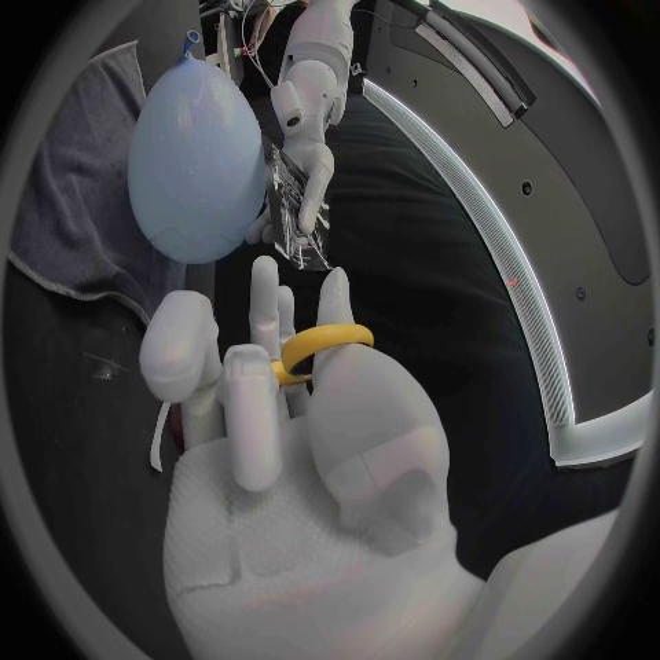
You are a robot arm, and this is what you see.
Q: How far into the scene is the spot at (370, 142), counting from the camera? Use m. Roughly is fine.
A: Around 1.31m
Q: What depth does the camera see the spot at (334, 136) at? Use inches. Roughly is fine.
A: Around 50in
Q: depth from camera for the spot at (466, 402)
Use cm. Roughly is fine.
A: Around 70cm
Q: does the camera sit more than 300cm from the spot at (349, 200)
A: No
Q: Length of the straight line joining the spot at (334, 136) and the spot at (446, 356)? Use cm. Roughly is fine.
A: Around 161cm
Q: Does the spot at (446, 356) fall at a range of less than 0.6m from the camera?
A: No
